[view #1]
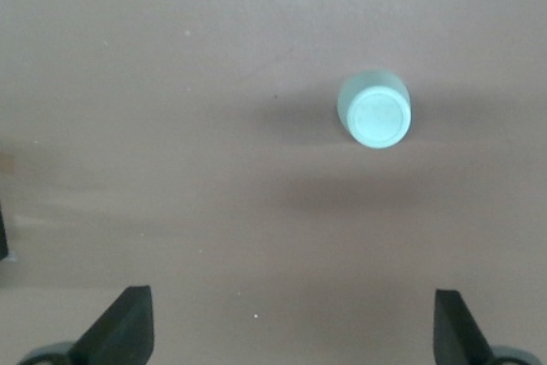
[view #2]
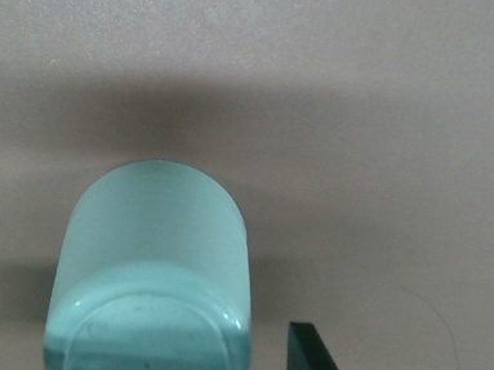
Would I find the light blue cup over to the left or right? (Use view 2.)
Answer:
left
